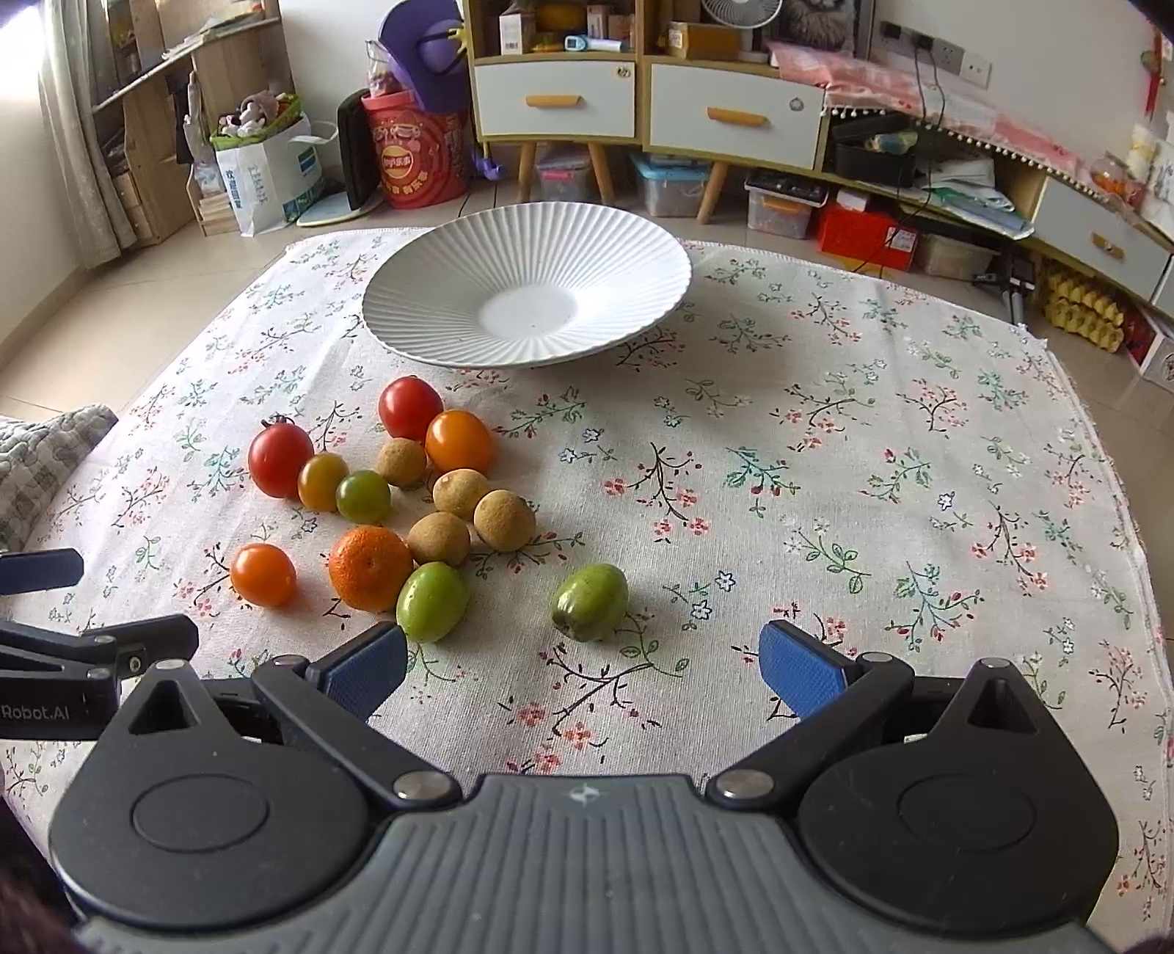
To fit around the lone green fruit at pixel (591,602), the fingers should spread 3 centimetres.
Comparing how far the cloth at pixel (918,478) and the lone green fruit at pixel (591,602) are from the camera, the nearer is the lone green fruit.
